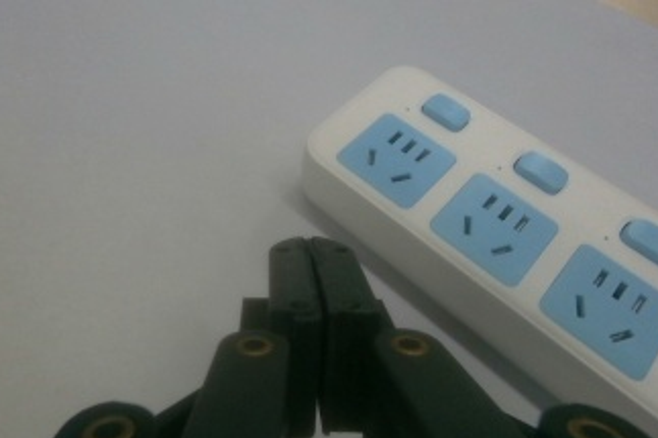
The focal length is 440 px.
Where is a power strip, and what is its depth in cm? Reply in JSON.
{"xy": [559, 265], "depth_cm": 14.7}
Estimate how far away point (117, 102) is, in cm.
21.8
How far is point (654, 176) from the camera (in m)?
0.21
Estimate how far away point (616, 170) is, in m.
0.21
